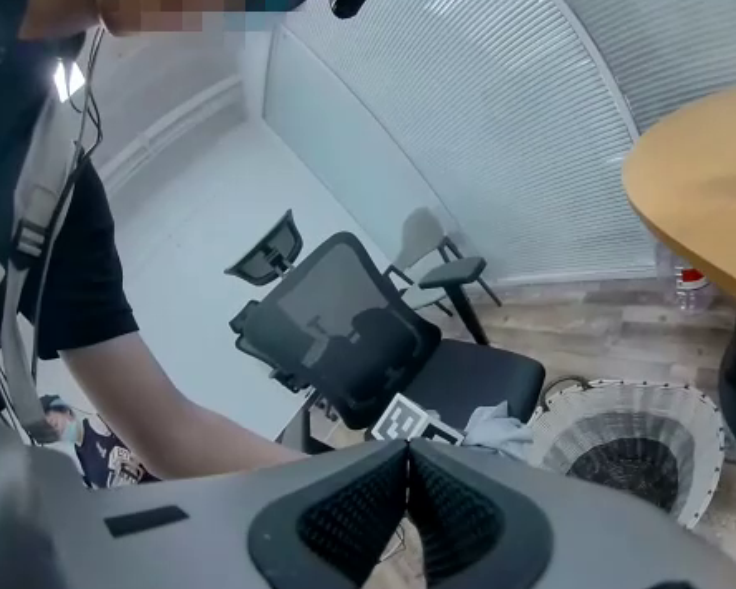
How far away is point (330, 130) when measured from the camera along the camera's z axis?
69.44 inches

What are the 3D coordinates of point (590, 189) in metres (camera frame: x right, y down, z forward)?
(0.921, -0.478, 0.787)

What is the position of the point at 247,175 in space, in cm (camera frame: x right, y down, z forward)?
(-120.3, -117.5, 234.7)

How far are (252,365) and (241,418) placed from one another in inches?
21.50

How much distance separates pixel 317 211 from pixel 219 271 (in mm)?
1086

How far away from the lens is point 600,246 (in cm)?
89.9

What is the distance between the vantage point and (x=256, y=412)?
7.405 feet

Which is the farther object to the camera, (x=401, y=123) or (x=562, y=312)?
(x=401, y=123)

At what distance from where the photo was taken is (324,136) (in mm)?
1876

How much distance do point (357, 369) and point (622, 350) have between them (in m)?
1.055

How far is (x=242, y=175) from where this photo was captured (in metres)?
2.333

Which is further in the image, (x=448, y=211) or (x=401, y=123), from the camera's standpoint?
(x=448, y=211)

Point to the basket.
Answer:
[698,453]

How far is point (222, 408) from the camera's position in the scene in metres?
2.175

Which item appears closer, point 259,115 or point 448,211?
point 448,211

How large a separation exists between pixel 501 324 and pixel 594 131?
1.094 meters

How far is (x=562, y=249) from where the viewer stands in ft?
3.580

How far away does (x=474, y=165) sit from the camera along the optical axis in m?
1.164
